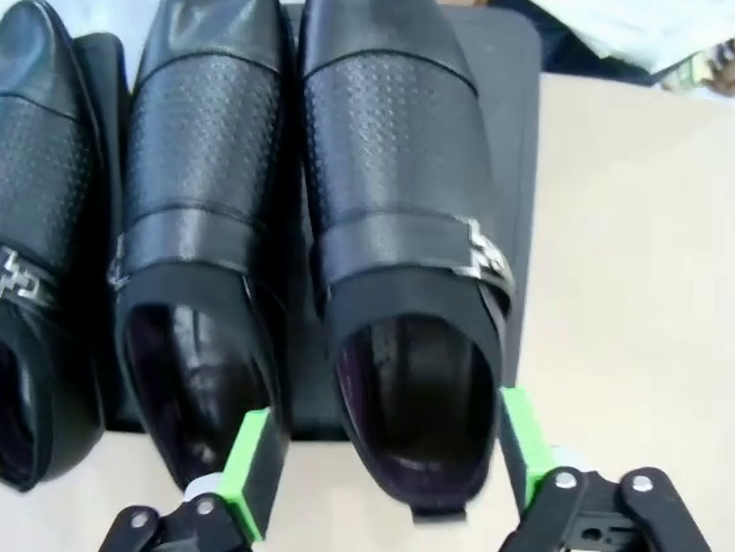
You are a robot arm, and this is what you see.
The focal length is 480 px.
Operator: What depth does the camera see the spot at pixel [387, 551] at in meters?
Robot: 0.340 meters
Operator: please estimate depth for the spot at pixel [700, 380]
Use meters.
Robot: 0.340 meters
Operator: From where the camera stands, is the spot at pixel [250, 148] or the spot at pixel [425, 255] closer?
Robot: The spot at pixel [425, 255]
Operator: What's the 3D distance the spot at pixel [216, 203] to the spot at pixel [385, 278] in meters?
Robot: 0.077 meters
